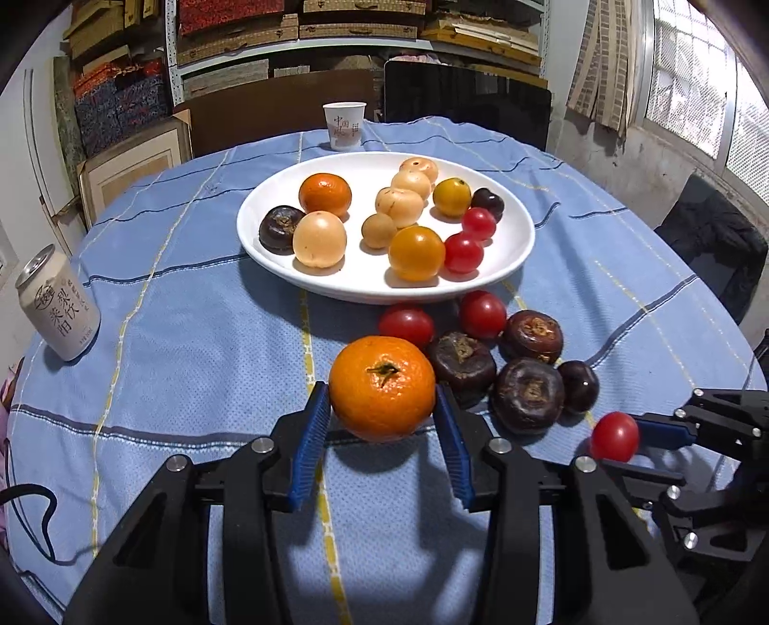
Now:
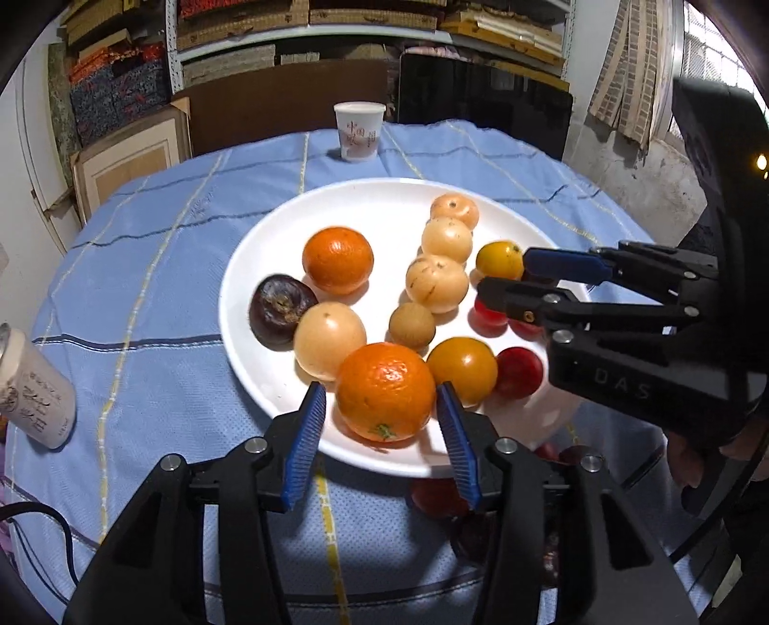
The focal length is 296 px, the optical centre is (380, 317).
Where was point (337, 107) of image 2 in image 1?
[325, 106]
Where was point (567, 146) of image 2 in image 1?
[550, 141]
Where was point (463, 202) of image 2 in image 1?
[424, 161]
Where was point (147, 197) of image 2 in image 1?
[162, 185]
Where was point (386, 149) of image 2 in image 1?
[368, 140]
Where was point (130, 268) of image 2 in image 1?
[154, 230]
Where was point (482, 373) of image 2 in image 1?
[432, 248]
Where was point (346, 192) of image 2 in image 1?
[333, 161]
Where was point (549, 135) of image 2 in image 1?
[534, 134]
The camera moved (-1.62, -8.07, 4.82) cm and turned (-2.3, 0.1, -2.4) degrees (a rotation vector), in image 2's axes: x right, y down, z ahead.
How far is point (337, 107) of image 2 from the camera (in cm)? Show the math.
Same point in image 1: (325, 106)
Lens distortion: too large to triangulate
Depth: about 33.6 cm
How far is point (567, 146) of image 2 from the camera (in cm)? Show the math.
Same point in image 1: (550, 141)
Lens distortion: too large to triangulate
Depth: about 125.8 cm
